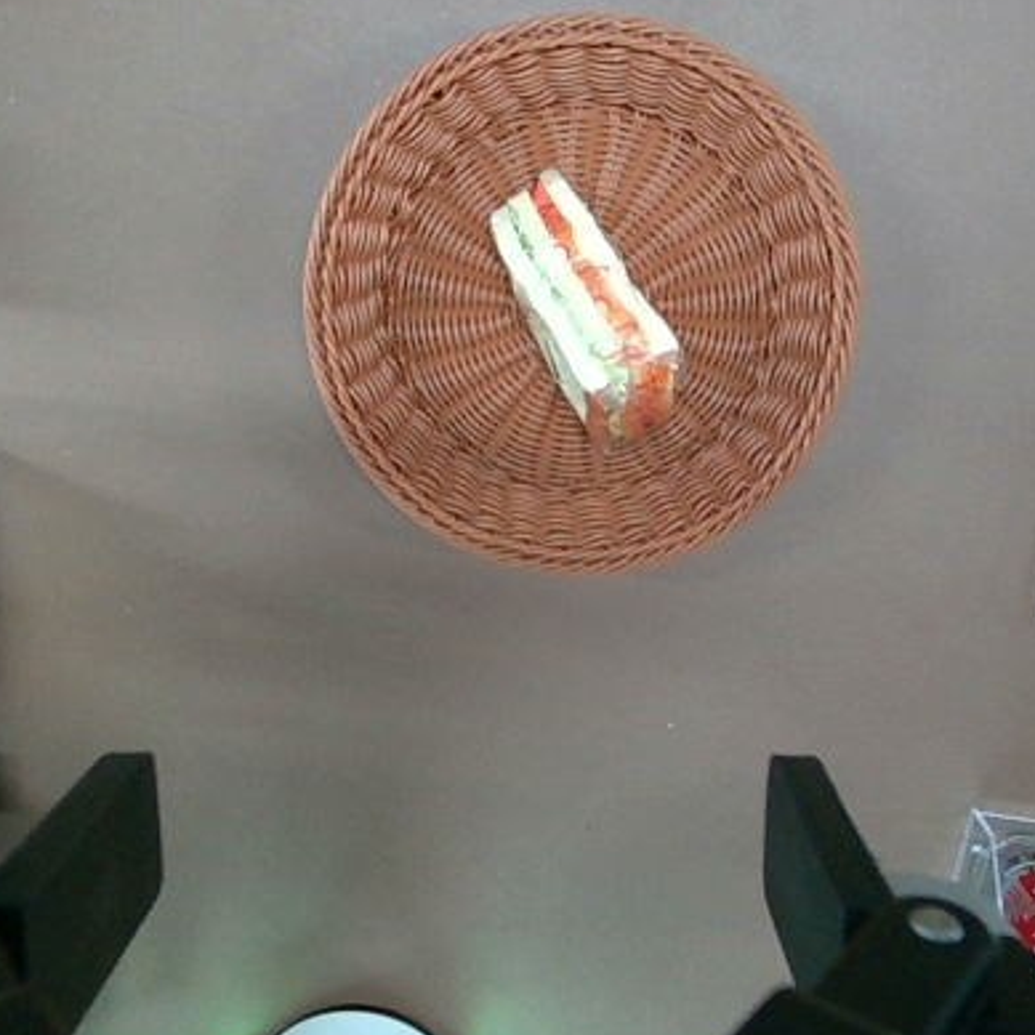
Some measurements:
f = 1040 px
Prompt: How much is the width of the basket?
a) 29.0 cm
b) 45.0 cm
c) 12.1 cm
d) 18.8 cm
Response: a) 29.0 cm

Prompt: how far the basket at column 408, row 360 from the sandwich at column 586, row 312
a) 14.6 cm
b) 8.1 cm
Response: a) 14.6 cm

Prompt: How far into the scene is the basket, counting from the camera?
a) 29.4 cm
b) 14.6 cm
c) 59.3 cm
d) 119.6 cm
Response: c) 59.3 cm

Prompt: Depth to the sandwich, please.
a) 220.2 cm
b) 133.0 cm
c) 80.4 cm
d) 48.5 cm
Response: d) 48.5 cm

